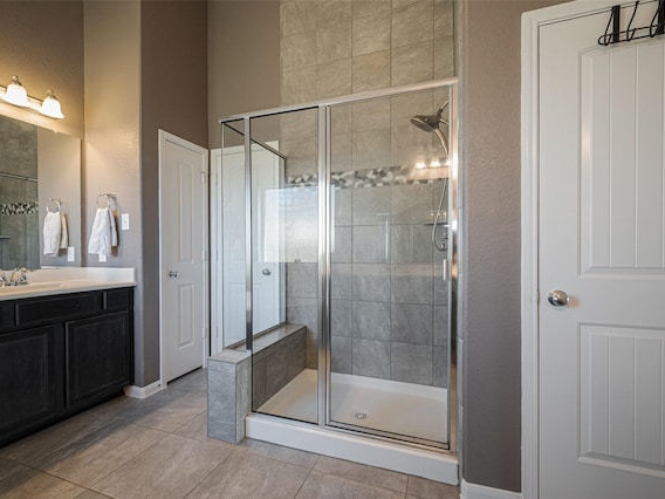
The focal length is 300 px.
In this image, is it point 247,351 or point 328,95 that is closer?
point 247,351

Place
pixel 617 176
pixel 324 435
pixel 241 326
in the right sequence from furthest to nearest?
pixel 241 326
pixel 324 435
pixel 617 176

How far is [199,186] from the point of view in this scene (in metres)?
2.98

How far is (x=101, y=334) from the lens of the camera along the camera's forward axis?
7.09 ft

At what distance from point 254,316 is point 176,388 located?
1.13 metres

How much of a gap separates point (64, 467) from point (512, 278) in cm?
242

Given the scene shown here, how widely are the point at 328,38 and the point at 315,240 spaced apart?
1.92 m

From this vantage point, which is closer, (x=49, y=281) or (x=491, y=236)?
(x=491, y=236)

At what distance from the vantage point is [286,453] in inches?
66.4

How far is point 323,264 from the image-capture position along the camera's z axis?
73.6 inches

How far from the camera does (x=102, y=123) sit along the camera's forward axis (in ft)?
8.21

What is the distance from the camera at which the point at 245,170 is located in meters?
2.11

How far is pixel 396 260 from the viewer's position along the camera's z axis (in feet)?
7.75

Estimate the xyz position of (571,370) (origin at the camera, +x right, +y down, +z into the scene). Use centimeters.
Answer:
(98, 50, 122)

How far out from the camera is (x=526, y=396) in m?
1.26

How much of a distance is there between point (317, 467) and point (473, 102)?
6.40 feet

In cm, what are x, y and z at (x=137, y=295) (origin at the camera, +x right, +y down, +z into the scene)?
(-157, 37, 240)

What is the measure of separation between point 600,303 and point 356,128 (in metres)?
1.77

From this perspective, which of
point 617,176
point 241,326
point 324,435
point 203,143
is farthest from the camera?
point 203,143

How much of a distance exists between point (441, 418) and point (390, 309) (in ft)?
2.69

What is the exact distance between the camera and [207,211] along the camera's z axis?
304 centimetres

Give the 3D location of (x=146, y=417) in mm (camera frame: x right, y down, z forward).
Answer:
(-1287, 1164, 2065)
